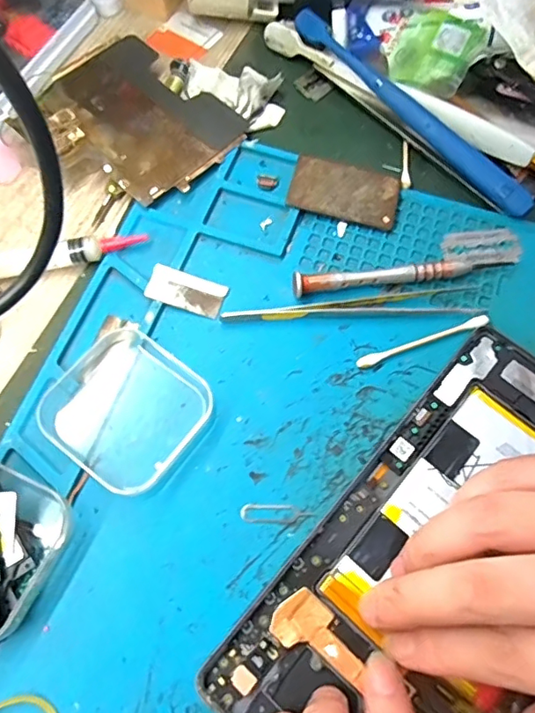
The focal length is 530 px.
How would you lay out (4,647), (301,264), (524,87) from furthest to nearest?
1. (524,87)
2. (301,264)
3. (4,647)

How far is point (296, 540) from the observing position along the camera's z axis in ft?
0.75

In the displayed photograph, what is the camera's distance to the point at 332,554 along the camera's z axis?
0.22 m

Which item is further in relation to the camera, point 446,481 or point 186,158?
point 186,158

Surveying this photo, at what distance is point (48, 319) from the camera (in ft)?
0.90

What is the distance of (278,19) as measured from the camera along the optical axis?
34.9 centimetres

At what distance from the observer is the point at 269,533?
22.9 centimetres

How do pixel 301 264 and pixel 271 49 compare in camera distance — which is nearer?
pixel 301 264

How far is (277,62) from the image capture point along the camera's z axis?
342mm

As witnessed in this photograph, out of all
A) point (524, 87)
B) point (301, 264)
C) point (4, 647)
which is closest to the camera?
point (4, 647)

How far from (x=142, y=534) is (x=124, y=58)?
28.3 centimetres

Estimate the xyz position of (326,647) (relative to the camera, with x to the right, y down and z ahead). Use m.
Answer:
(0.023, 0.115, 0.208)

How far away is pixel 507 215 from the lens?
0.29 m

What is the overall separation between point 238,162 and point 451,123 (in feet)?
0.41

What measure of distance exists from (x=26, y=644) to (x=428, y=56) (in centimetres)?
36.9

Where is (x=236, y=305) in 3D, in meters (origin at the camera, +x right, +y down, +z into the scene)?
(-0.016, -0.027, 0.274)

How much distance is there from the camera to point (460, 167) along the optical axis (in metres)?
0.30

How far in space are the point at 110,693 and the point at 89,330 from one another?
160mm

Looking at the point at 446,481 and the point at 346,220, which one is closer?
the point at 446,481

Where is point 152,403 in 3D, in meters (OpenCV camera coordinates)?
(-0.055, 0.022, 0.251)

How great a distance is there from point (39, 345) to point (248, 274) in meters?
0.11

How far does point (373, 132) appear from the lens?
1.065ft

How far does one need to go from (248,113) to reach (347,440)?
0.21 metres
